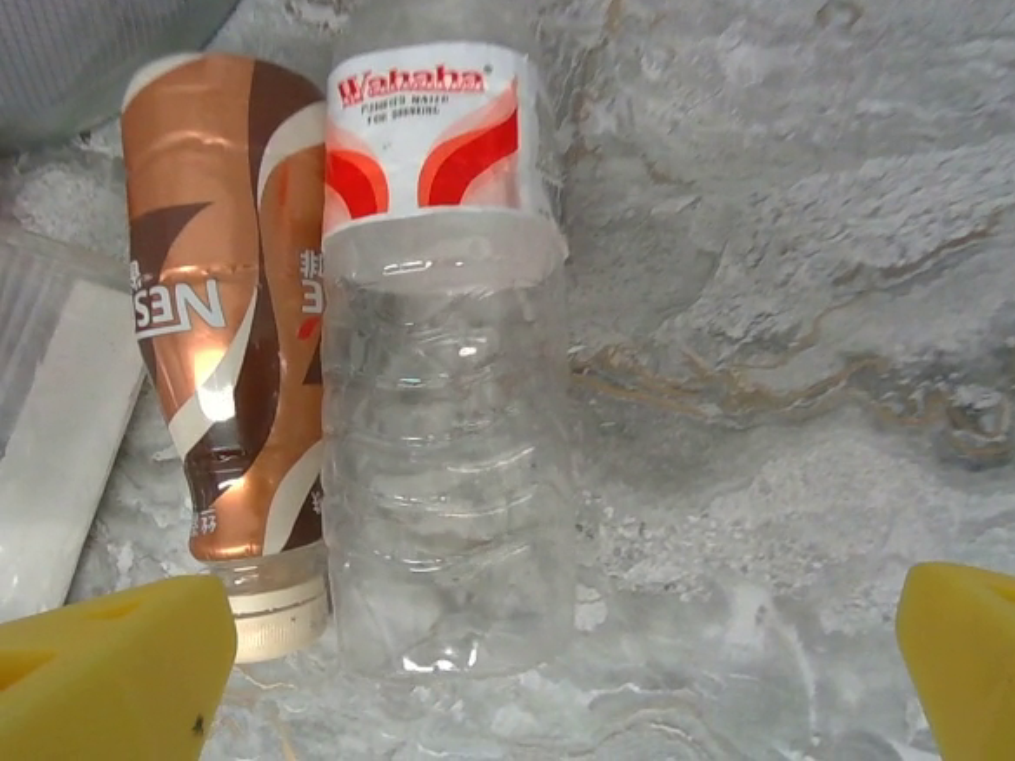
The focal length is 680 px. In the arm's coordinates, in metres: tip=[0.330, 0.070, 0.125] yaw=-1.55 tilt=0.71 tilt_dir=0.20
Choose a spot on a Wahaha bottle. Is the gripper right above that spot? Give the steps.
Wahaha bottle: at (449, 513)
Spot straight below the gripper: (623, 560)
Gap right in the image ≈ -0.040 m
Gap up in the image ≈ 0.014 m
Image right, in the arm's axes = (cos(yaw), sin(yaw)) = (cos(-1.55), sin(-1.55)) = (0.021, -1.000)
Image up, in the arm's axes = (-sin(yaw), cos(yaw)) = (1.000, 0.021)
Move = gap right × image right + gap up × image up = -0.040 × (0.021, -1.000) + 0.014 × (1.000, 0.021) = (0.013, 0.040) m
Goal = tip + move = (0.330, 0.070) + (0.013, 0.040) = (0.343, 0.110) m
Distance to move = √(0.013² + 0.040²) = 0.042 m
Lined up (within 0.02 m)? 0.042 ≥ 0.02, so no
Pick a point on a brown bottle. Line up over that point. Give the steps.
Brown bottle: at (221, 127)
Spot straight below the gripper: (623, 560)
Gap right in the image ≈ -0.096 m
Gap up in the image ≈ 0.114 m
Image right, in the arm's axes = (cos(yaw), sin(yaw)) = (cos(-1.55), sin(-1.55)) = (0.021, -1.000)
Image up, in the arm's axes = (-sin(yaw), cos(yaw)) = (1.000, 0.021)
Move = gap right × image right + gap up × image up = -0.096 × (0.021, -1.000) + 0.114 × (1.000, 0.021) = (0.112, 0.098) m
Goal = tip + move = (0.330, 0.070) + (0.112, 0.098) = (0.442, 0.168) m
Distance to move = √(0.112² + 0.098²) = 0.149 m
Lined up already (within 0.02 m)? 0.149 ≥ 0.02, so no
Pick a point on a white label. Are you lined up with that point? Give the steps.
White label: at (435, 127)
Spot straight below the gripper: (623, 560)
Gap right in the image ≈ -0.037 m
Gap up in the image ≈ 0.107 m
Image right, in the arm's axes = (cos(yaw), sin(yaw)) = (cos(-1.55), sin(-1.55)) = (0.021, -1.000)
Image up, in the arm's axes = (-sin(yaw), cos(yaw)) = (1.000, 0.021)
Move = gap right × image right + gap up × image up = -0.037 × (0.021, -1.000) + 0.107 × (1.000, 0.021) = (0.106, 0.039) m
Goal = tip + move = (0.330, 0.070) + (0.106, 0.039) = (0.436, 0.109) m
Distance to move = √(0.106² + 0.039²) = 0.113 m
Lined up (within 0.02 m)? 0.113 ≥ 0.02, so no
